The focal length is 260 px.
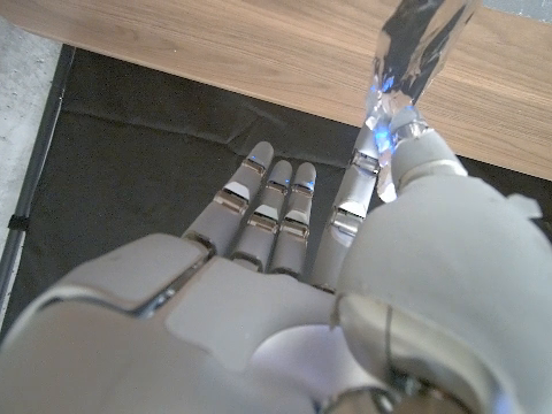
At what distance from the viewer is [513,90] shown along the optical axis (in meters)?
0.28

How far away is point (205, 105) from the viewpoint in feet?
1.68

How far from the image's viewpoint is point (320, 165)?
18.05 inches

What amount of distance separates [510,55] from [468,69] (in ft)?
0.13

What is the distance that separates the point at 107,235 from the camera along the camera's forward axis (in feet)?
1.63

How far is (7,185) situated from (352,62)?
69.7cm

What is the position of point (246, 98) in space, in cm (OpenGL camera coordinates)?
(-5.2, 19.0, -50.0)

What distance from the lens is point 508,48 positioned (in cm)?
24.1

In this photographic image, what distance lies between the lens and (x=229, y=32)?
1.178 feet

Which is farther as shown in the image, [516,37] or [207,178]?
[207,178]

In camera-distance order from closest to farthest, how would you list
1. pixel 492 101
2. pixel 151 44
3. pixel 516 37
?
pixel 516 37, pixel 492 101, pixel 151 44

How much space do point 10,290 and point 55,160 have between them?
230 millimetres

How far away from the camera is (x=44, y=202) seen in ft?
1.73

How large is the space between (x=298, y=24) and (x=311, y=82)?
0.10 meters

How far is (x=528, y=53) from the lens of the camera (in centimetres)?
23.7

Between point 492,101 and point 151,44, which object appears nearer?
point 492,101

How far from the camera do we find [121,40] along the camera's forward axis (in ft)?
1.52

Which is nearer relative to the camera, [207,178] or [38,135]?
[207,178]

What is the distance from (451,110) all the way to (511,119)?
0.08 metres

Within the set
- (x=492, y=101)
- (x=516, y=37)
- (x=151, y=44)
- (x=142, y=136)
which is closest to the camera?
(x=516, y=37)

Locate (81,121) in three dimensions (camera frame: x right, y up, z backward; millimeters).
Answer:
(-373, 152, -547)

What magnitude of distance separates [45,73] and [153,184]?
1.136 ft

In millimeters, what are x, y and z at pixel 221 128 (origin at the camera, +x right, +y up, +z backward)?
(-100, 137, -503)
